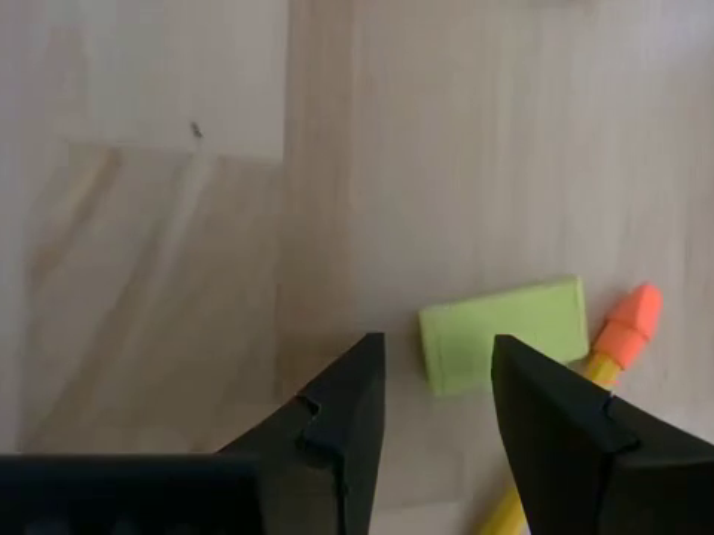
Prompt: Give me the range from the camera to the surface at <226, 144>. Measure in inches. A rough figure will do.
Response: 4 inches

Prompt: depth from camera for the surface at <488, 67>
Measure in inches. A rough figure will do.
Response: 5 inches

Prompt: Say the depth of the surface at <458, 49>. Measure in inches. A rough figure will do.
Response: 5 inches

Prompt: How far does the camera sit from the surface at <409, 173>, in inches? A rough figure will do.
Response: 4 inches

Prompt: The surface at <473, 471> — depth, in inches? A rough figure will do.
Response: 5 inches

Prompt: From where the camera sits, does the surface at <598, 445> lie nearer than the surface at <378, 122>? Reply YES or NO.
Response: YES

